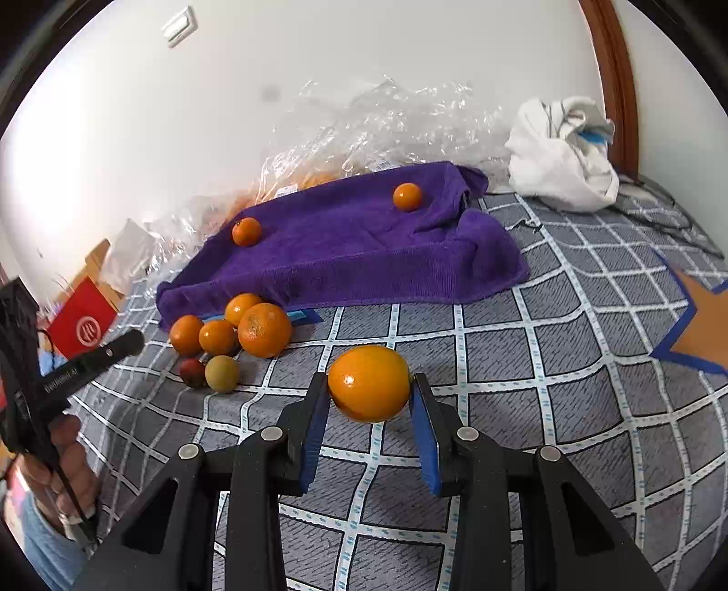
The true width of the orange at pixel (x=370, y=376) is 3.1 centimeters.
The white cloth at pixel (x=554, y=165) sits 19.7 centimeters from the camera.
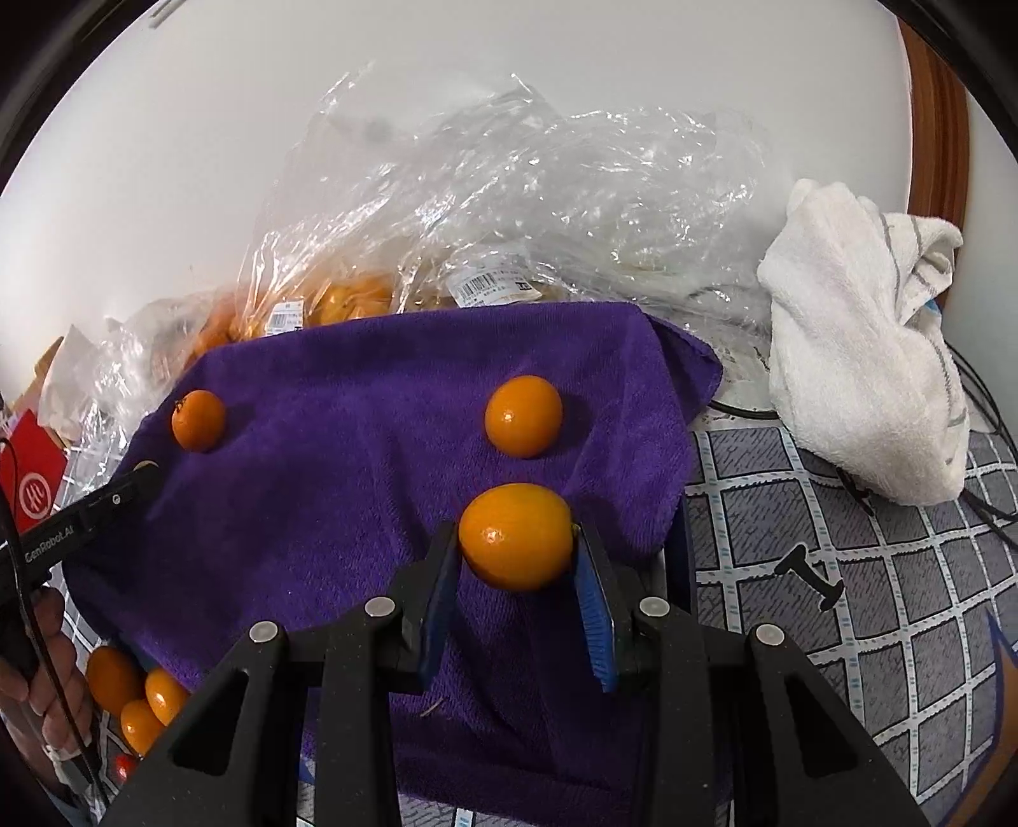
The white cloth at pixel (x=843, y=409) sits 11.9 centimeters from the camera.
